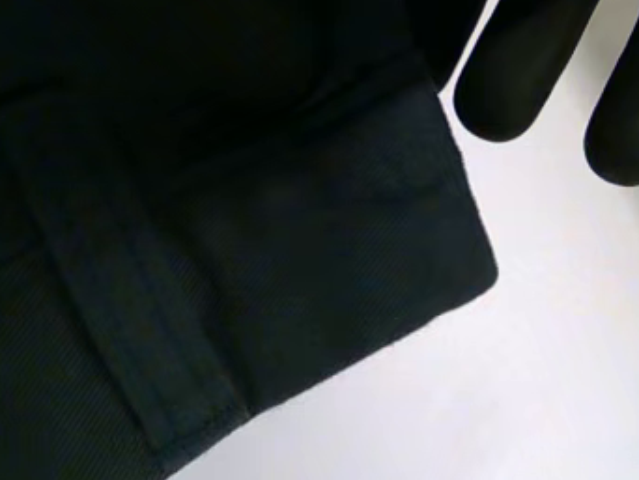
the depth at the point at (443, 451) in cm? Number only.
31.1
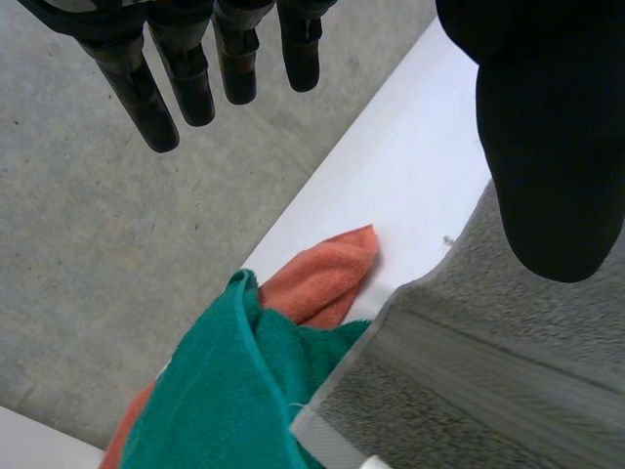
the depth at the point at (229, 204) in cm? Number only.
64.6
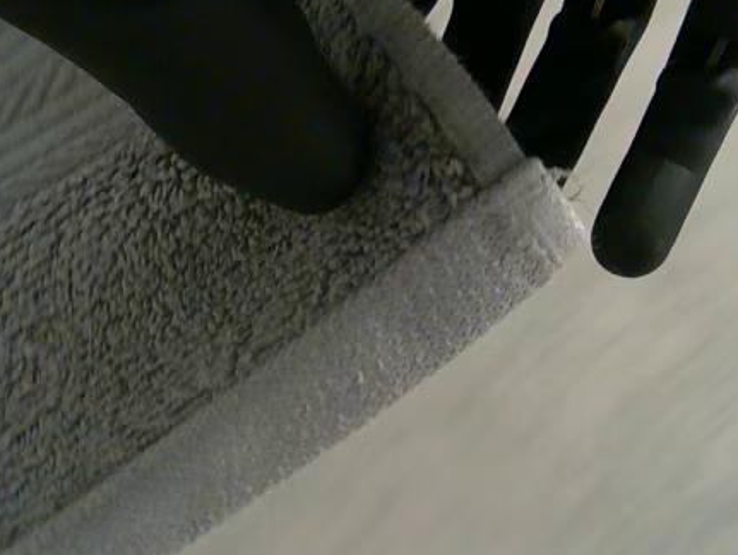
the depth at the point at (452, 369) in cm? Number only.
57.0
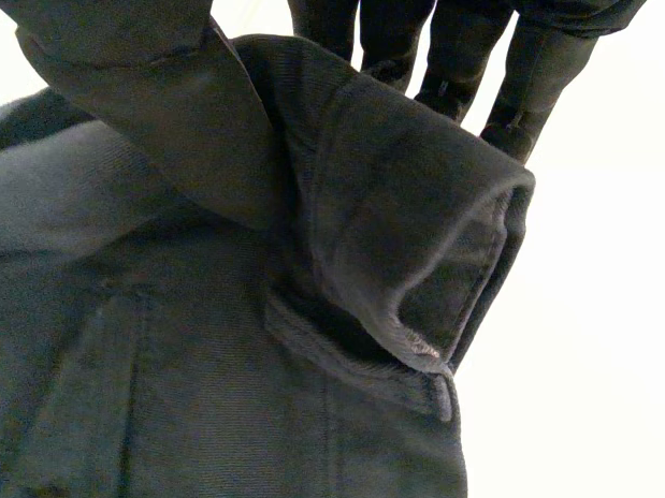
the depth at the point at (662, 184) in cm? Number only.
61.4
